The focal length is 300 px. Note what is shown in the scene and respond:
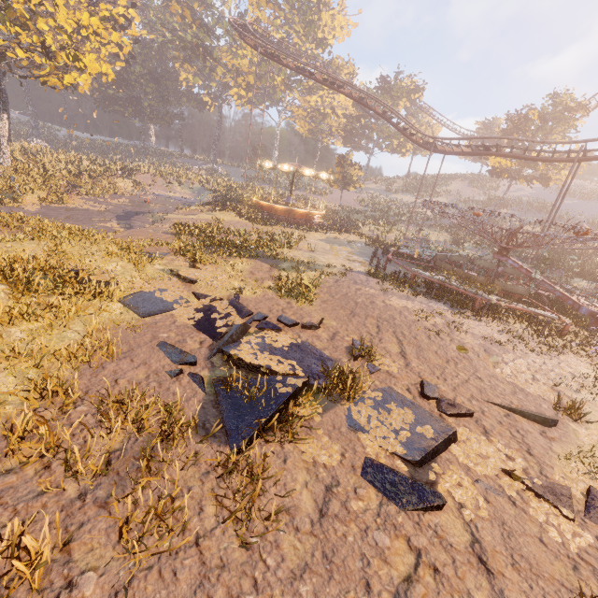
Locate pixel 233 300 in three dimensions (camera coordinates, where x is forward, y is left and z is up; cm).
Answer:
(951, 209, -4)

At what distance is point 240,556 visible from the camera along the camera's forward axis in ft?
11.0

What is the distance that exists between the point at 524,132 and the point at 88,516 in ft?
171

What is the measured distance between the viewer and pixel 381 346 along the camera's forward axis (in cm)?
874

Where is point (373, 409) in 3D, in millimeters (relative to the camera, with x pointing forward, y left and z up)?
(5941, -1476, -2200)

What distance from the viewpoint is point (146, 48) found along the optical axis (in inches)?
2051

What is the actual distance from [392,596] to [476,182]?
2957 inches

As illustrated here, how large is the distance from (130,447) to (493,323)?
1228cm

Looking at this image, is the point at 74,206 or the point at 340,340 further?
the point at 74,206

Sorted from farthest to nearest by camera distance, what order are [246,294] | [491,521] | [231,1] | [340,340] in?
[231,1] → [246,294] → [340,340] → [491,521]

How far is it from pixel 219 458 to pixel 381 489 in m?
2.42

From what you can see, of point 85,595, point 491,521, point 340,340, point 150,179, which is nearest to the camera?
point 85,595

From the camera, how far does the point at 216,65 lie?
53.5m

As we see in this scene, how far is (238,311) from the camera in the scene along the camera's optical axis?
8.99 meters

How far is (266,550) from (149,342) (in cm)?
491

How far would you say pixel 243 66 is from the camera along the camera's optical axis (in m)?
51.2

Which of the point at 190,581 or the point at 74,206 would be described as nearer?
the point at 190,581

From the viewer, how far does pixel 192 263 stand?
1184 cm

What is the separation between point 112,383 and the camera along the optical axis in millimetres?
5414

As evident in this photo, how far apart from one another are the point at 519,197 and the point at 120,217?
207ft

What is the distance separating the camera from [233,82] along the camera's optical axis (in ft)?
183

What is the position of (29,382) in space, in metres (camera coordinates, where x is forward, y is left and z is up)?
(5.04, 4.54, -1.41)

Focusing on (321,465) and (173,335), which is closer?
(321,465)
